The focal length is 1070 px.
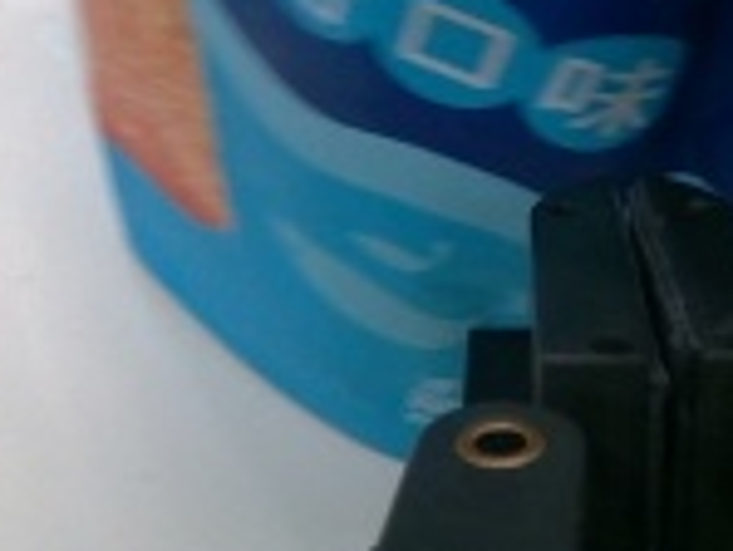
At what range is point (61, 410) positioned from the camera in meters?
0.20

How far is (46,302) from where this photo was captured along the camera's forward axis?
0.20m

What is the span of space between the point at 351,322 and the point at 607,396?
88 millimetres

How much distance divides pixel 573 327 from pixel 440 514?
22 millimetres

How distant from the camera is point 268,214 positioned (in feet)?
0.51

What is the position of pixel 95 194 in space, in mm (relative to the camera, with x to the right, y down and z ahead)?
(-51, -16, 216)

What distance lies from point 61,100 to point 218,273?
0.07m

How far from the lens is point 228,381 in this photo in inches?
7.83

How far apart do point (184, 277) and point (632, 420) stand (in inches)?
5.00

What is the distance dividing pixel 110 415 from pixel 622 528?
13.2cm

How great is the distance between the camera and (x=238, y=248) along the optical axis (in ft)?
0.55

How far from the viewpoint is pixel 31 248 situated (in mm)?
210

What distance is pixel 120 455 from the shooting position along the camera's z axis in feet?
0.63

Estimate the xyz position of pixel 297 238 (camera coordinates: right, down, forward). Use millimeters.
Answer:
(-9, -5, 153)

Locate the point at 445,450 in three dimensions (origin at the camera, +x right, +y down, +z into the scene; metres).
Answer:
(0.005, 0.011, 0.071)

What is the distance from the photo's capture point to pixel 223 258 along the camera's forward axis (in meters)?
0.17

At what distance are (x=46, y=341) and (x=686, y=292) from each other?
14.4 centimetres

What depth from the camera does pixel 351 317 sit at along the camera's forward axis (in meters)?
0.16
